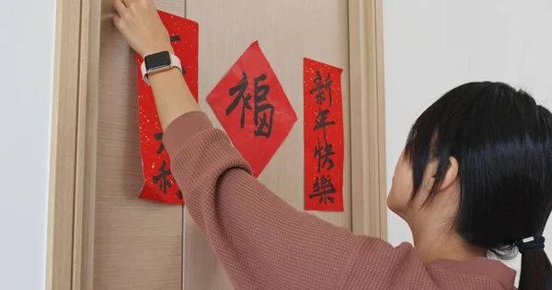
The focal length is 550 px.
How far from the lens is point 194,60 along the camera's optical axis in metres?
1.07

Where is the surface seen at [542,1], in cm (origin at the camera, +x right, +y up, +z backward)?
(93, 51, -194)

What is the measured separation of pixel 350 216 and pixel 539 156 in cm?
64

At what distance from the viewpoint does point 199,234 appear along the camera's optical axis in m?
1.06

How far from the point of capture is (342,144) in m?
1.40

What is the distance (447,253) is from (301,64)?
609 millimetres

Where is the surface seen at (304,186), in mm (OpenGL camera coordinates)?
(67, -97, -1277)

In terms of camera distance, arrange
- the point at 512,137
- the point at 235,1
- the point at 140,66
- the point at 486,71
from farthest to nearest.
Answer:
1. the point at 486,71
2. the point at 235,1
3. the point at 140,66
4. the point at 512,137

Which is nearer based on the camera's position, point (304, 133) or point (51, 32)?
point (51, 32)

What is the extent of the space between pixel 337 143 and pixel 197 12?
1.63ft

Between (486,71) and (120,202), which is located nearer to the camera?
(120,202)

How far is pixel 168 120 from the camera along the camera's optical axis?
0.84 m

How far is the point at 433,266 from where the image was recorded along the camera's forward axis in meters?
0.76

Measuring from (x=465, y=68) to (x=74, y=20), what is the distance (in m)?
1.26

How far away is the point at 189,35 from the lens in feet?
3.49

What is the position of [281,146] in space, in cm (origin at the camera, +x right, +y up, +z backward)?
(1, 0, -124)

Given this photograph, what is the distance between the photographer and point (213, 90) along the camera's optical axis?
3.63 ft

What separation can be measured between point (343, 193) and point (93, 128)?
27.4 inches

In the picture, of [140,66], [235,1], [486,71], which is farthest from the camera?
[486,71]

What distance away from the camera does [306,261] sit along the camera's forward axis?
2.31 ft

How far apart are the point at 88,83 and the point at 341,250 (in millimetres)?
488

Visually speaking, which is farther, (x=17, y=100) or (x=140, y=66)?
(x=140, y=66)

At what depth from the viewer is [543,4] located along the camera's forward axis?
1.94 metres
